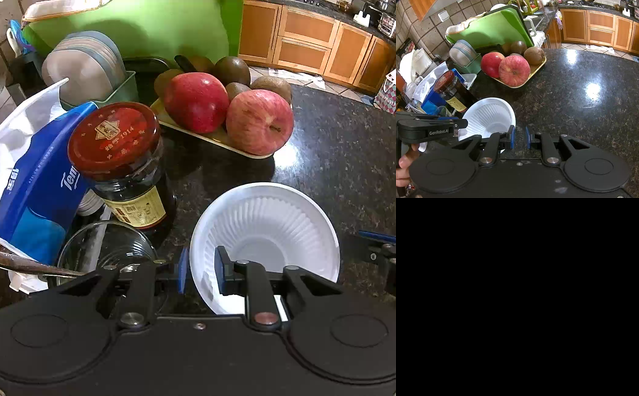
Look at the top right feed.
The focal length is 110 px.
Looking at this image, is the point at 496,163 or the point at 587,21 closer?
the point at 496,163

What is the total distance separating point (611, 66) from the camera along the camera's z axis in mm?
254

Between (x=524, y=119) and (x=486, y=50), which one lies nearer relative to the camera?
(x=524, y=119)

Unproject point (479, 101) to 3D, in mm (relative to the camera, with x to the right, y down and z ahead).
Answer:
(-87, 2, 235)

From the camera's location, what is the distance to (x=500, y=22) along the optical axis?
323mm

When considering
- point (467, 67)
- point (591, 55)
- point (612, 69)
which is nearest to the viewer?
point (612, 69)

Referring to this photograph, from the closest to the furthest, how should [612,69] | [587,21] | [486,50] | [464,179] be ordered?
[464,179] < [612,69] < [486,50] < [587,21]

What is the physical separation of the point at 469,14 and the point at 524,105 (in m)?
1.076

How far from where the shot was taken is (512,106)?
280mm

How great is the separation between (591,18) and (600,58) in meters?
1.994

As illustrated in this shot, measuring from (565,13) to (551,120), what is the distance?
2.191 metres

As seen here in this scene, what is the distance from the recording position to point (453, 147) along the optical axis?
0.211 feet

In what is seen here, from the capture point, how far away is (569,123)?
21.3cm

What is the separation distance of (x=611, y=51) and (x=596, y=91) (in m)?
2.325

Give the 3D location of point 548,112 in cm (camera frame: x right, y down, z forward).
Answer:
(6.2, 2.6, 24.2)

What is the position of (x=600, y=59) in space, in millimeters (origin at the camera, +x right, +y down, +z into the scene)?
(260, -133, 283)

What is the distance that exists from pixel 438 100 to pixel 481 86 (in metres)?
0.150

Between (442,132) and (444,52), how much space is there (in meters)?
0.855

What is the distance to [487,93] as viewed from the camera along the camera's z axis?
0.332 meters

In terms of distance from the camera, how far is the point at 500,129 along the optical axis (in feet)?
0.822

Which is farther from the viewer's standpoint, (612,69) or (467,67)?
(467,67)

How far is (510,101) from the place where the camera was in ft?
0.955

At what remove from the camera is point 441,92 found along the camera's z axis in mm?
212
